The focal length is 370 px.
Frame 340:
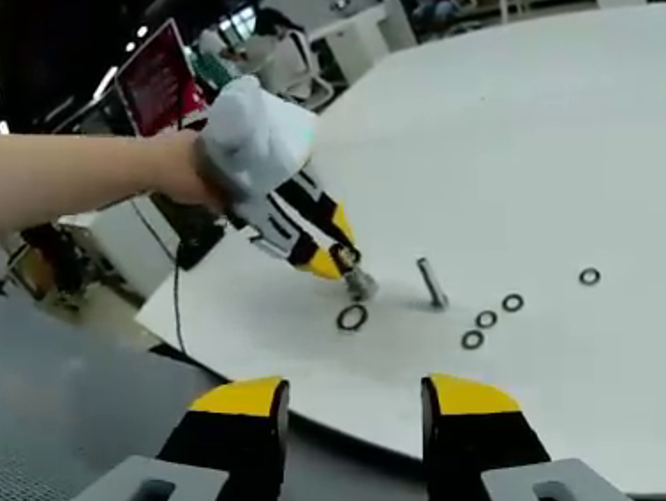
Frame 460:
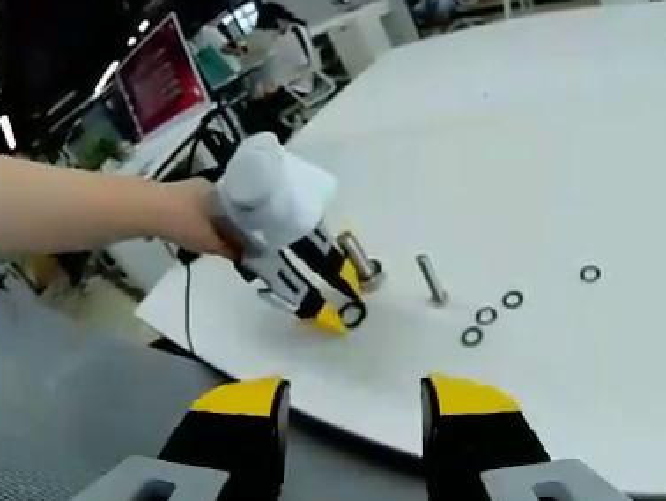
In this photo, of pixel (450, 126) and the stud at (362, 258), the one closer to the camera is the stud at (362, 258).
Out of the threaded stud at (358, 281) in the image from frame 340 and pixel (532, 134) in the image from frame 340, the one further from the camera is pixel (532, 134) in the image from frame 340.
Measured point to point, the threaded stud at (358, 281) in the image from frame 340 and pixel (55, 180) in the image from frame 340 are 305 mm apart.
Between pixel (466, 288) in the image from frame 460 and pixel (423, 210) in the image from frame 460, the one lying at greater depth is pixel (423, 210) in the image from frame 460.
